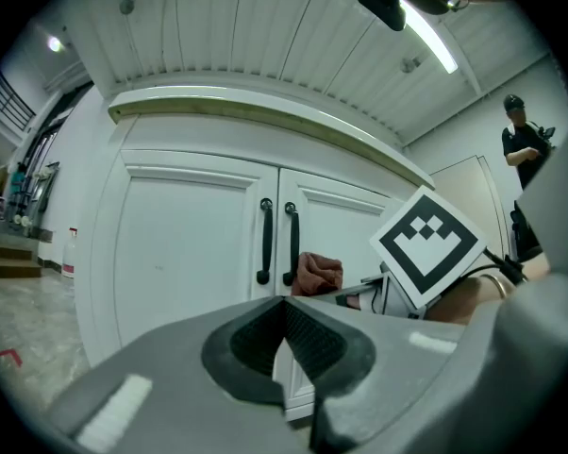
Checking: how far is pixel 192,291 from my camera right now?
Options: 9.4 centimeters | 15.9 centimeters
15.9 centimeters

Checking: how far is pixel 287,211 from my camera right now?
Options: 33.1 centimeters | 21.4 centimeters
21.4 centimeters

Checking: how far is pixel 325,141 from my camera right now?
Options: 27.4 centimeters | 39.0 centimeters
27.4 centimeters

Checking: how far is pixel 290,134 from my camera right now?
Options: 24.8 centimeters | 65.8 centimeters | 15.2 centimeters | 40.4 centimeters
24.8 centimeters

